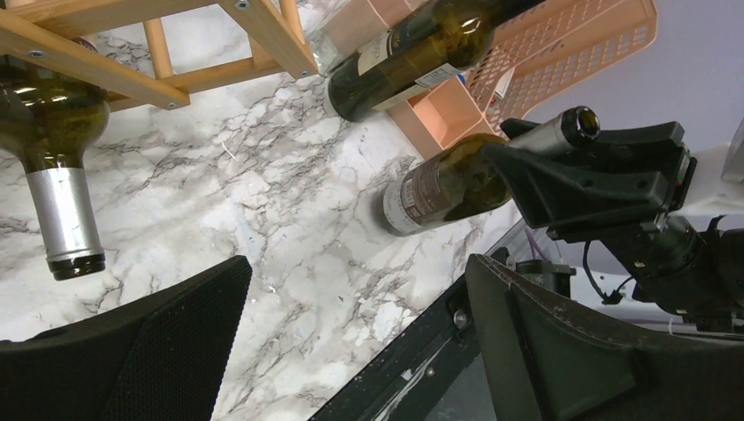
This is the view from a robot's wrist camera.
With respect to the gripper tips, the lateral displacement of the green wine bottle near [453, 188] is 8.2 centimeters right.
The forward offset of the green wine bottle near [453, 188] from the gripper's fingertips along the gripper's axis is 17.0 centimeters.
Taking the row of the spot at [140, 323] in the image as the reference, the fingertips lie above it.
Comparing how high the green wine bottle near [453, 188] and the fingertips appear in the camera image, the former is higher.
